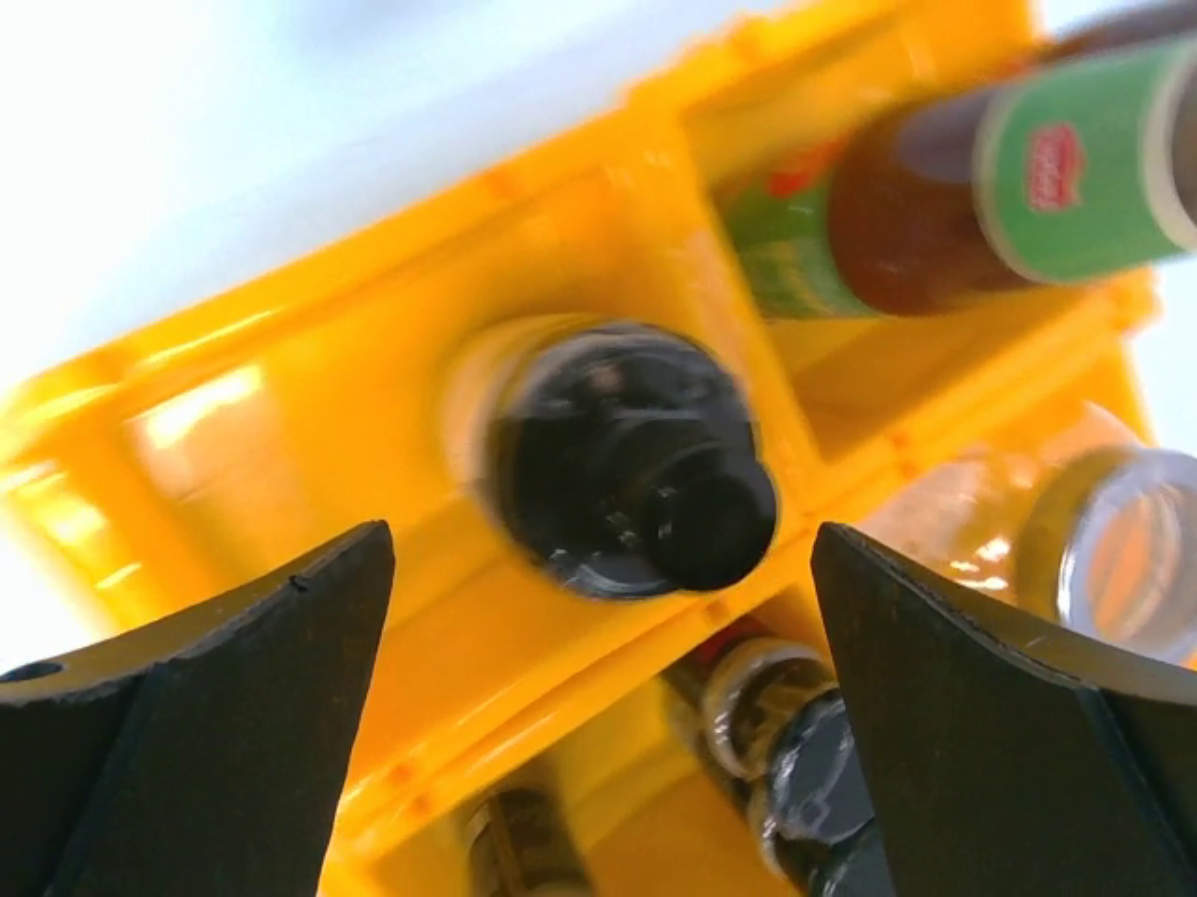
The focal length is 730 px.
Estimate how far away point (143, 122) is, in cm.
20.7
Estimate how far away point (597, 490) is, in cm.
12.7
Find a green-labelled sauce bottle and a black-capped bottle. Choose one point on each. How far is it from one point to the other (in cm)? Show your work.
Green-labelled sauce bottle: pixel (1010, 187), depth ≈ 13.6 cm
Black-capped bottle: pixel (627, 458), depth ≈ 12.2 cm
Difference in the image plane ≈ 8.8 cm
Depth difference = 13.6 − 12.2 = 1.4 cm
Straight-line distance = √(difference in the image plane² + depth difference²) = √(8.8² + 1.4²) = 8.9 cm
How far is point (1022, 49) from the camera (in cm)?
24.2
